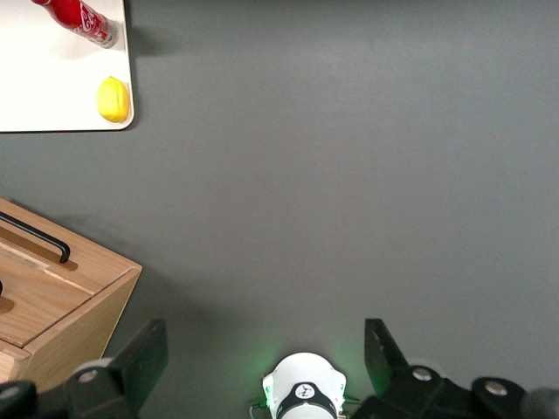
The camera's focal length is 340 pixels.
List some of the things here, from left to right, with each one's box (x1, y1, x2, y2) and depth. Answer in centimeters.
wooden drawer cabinet: [0, 199, 141, 391], 48.2 cm
white tray: [0, 0, 134, 132], 65.5 cm
red bottle: [31, 0, 118, 48], 53.5 cm
yellow lemon: [97, 77, 130, 123], 63.0 cm

